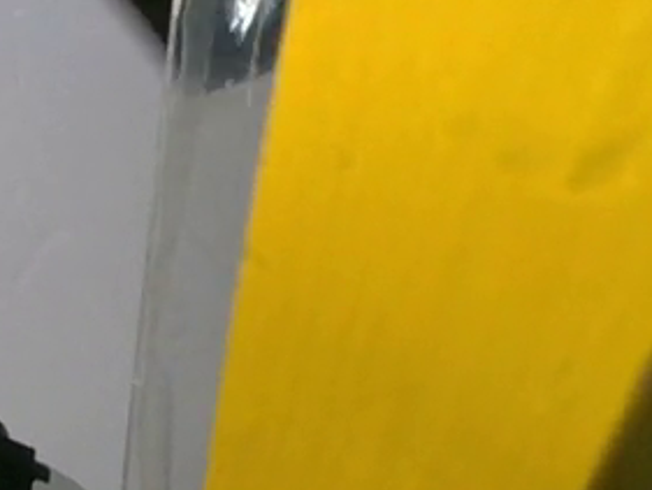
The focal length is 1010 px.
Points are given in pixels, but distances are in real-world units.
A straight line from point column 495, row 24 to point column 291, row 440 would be 0.035 m long.
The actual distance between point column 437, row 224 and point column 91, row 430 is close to 0.849 m.
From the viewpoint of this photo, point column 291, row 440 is 0.078 m away.
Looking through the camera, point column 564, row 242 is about 0.061 m away.
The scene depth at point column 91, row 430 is 0.870 m.
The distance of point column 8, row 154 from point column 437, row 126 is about 0.776 m.
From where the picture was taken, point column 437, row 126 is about 0.064 m away.
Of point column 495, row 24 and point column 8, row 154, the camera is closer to point column 495, row 24.
